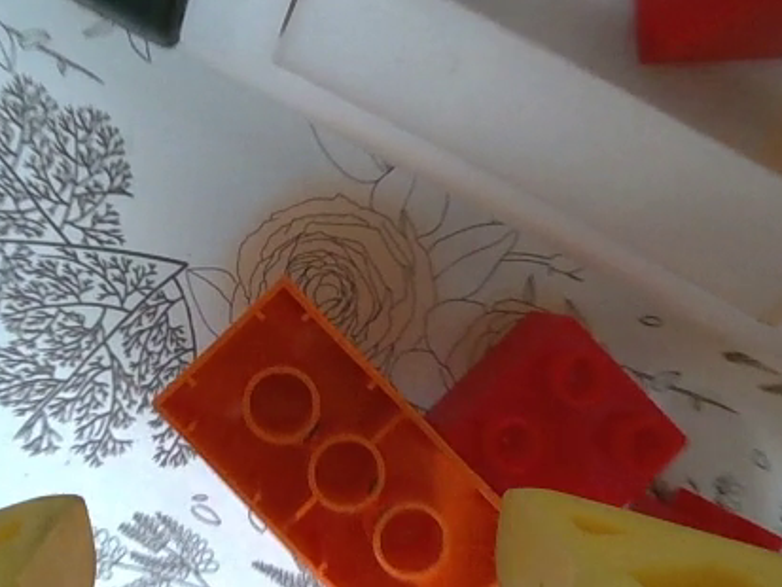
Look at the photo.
Prompt: Scanning the image from right to left, would you reach the red lego at pixel (550, 415) after or before the gripper?
Response: before

Prompt: To set a cup at the far right of the pair in the image, next to which object should it go, the orange lego at pixel (284, 408) or the red lego at pixel (550, 415)?
Response: the red lego

